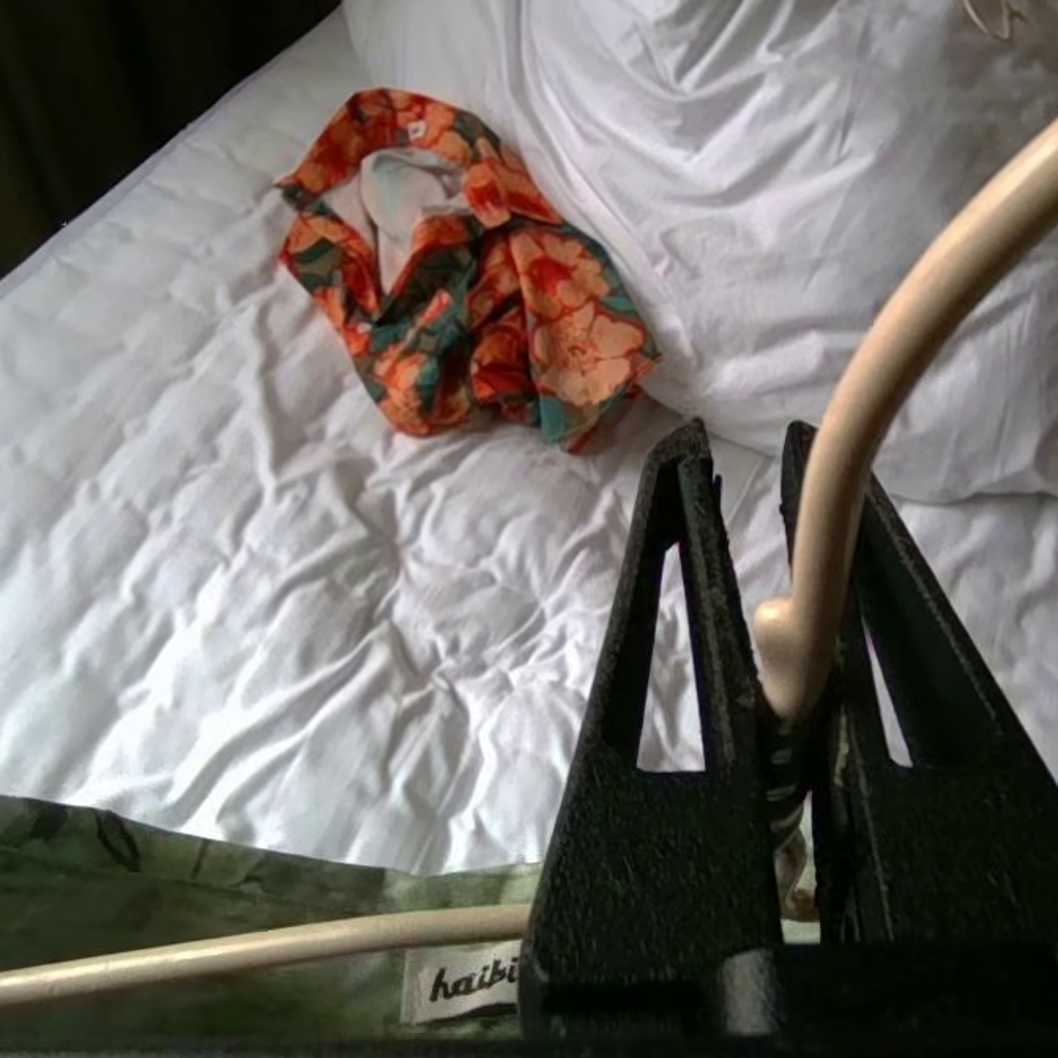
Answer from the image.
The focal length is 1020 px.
1. Can you tell how far the orange patterned garment is from the camera (centimeters)? A rough figure will do.
approximately 85cm
2. Test: the orange patterned garment width greater than 10cm?
yes
3. For the log: distance between the orange patterned garment near (500, 330) and the white duvet near (108, 582) (centimeters)? A rough figure will do.
approximately 35cm
